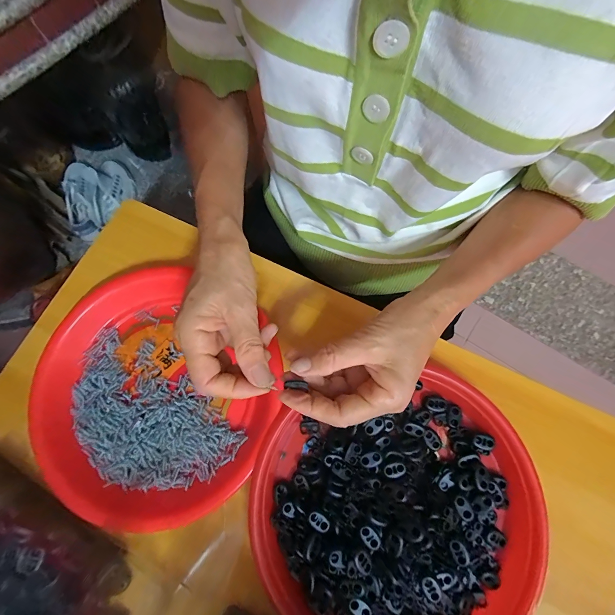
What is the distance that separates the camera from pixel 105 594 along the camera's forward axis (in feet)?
0.860

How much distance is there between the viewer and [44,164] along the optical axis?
0.798m

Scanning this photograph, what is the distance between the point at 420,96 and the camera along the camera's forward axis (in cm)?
18.3

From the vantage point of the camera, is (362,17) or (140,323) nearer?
(362,17)

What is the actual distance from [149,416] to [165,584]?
0.142m

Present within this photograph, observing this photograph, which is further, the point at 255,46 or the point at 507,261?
the point at 507,261

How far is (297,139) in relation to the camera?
0.801 ft

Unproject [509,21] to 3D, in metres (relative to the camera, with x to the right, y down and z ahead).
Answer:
(0.089, -0.126, 0.138)

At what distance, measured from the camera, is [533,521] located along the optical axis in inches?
10.33

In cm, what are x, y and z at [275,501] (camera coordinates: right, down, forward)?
(-2.8, 17.2, 27.8)

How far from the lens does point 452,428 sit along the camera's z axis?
0.954ft

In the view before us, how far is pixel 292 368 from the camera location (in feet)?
0.771

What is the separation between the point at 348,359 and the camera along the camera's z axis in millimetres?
226

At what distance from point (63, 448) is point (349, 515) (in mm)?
265

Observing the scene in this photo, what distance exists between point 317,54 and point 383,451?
0.300 metres

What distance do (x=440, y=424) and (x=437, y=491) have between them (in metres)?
0.057

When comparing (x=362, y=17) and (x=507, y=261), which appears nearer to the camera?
(x=362, y=17)

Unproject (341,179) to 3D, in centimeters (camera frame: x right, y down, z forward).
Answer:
(3.0, -11.1, 27.2)

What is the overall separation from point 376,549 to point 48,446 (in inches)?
11.77

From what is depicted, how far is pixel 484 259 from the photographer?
267 millimetres

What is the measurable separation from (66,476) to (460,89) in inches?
16.28

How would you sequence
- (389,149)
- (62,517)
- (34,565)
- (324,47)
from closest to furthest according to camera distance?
(324,47) → (389,149) → (34,565) → (62,517)

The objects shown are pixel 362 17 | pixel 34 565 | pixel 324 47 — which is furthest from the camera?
pixel 34 565
